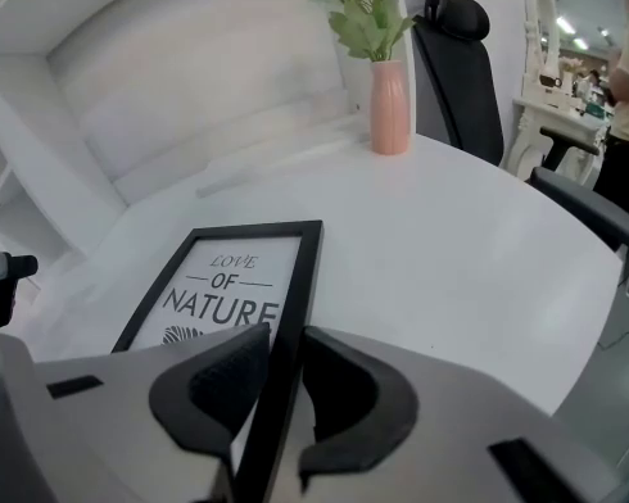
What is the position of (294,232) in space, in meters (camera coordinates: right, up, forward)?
(-0.017, 0.016, 0.166)

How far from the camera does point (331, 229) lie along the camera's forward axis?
18.0cm

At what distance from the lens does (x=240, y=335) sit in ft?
0.30

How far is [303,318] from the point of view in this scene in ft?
0.41

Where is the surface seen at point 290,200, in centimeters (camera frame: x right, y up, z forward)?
(-2.8, 6.1, 22.6)

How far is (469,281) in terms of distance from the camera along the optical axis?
0.391ft

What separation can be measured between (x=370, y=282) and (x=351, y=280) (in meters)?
0.01

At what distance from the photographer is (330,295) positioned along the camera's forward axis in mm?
135

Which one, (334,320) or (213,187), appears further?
(213,187)

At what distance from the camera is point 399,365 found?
0.226ft

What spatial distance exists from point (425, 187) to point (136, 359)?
26.4 centimetres

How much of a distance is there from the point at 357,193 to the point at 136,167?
552 millimetres

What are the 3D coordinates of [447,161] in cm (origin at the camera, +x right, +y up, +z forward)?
(18.6, 12.0, 22.8)

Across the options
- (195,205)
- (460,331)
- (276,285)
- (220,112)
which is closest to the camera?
(460,331)

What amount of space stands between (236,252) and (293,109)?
428mm

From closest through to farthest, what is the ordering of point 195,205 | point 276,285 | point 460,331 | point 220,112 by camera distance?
point 460,331
point 276,285
point 195,205
point 220,112

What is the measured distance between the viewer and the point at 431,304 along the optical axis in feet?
0.38

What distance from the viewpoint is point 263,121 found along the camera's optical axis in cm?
40.2

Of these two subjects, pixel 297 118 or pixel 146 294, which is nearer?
pixel 146 294

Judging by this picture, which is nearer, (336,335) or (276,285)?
(336,335)

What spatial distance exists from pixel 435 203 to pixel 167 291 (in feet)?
0.88

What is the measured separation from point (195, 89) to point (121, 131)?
0.734ft

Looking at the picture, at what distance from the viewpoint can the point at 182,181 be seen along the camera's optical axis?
0.39 meters
